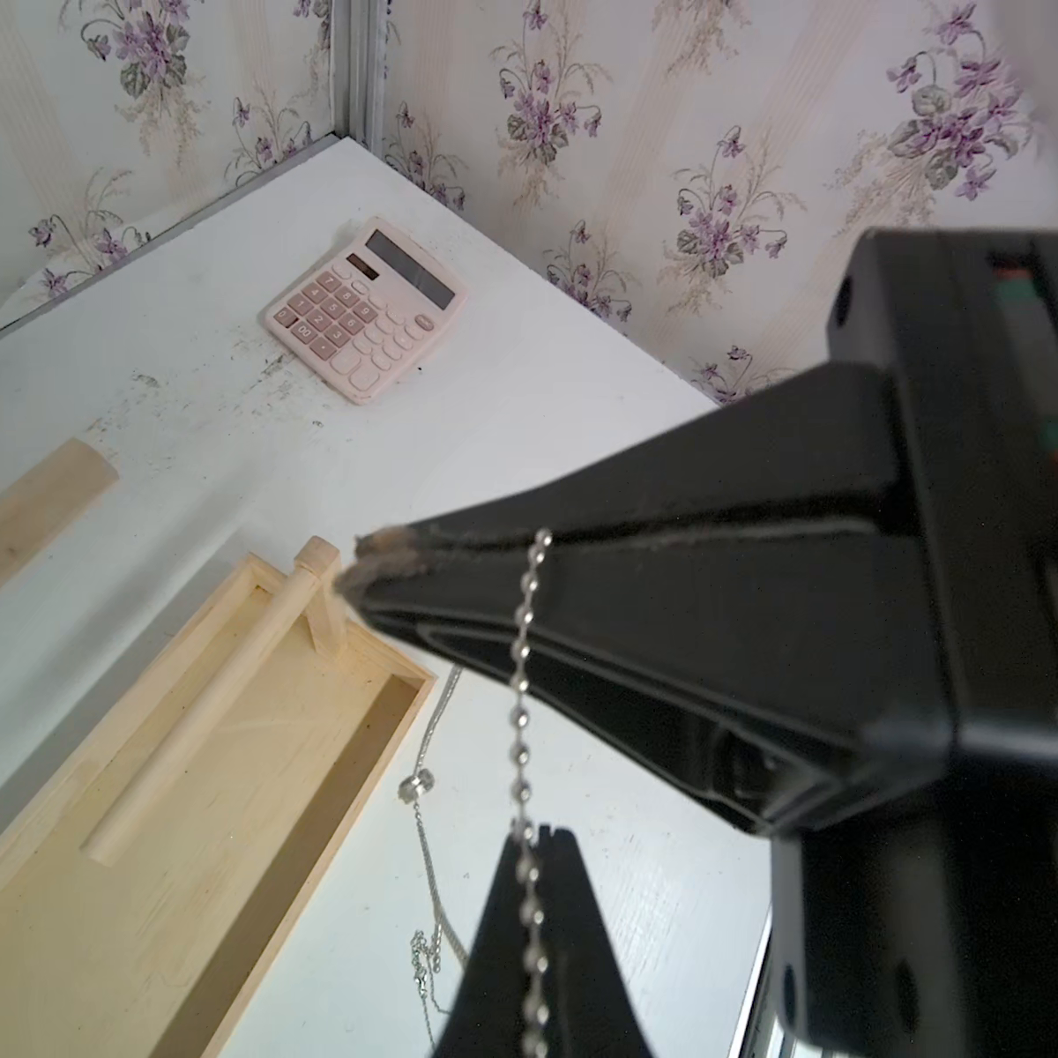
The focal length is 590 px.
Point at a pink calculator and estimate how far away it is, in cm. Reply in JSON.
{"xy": [362, 317], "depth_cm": 52.9}
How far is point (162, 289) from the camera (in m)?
0.509
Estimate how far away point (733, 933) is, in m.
0.419
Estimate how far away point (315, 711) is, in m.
0.399
